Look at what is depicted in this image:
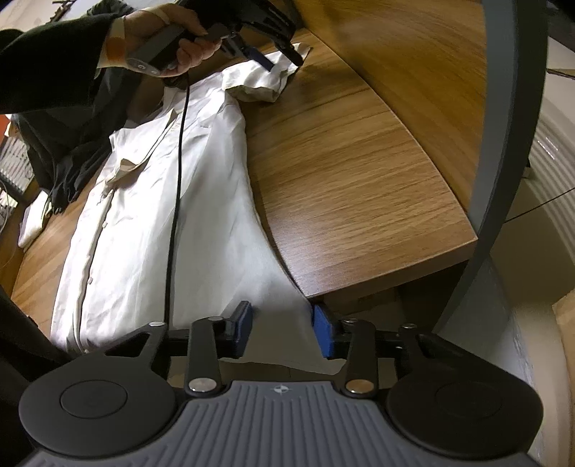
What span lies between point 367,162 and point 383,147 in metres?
0.02

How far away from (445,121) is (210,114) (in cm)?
32.0

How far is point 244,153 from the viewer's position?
25.4 cm

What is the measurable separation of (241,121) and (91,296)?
285 mm

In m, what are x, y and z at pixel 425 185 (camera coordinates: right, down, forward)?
(0.095, -0.039, 0.159)

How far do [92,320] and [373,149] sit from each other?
344 millimetres

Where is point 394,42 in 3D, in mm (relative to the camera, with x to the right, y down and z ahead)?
(72, -131, 125)

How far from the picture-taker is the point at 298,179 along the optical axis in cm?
21.1

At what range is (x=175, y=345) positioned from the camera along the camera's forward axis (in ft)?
0.27

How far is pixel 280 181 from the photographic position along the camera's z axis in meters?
0.22

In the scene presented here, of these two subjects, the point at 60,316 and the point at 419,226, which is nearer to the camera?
the point at 419,226

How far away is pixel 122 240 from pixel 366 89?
1.103 feet

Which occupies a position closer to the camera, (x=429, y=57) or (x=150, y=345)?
(x=150, y=345)

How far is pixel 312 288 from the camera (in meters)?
0.16

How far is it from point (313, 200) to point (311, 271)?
2.21 inches

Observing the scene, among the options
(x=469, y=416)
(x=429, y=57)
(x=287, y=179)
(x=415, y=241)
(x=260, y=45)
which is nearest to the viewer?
(x=469, y=416)

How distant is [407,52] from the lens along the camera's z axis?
0.12 metres

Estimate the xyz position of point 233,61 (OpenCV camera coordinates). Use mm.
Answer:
(-118, -420, 500)

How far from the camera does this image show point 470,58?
0.06 metres

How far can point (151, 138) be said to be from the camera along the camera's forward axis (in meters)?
0.43

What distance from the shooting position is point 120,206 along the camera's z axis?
1.123 ft

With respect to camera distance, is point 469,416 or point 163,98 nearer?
point 469,416

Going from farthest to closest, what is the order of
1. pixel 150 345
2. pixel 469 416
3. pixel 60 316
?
pixel 60 316 > pixel 150 345 > pixel 469 416
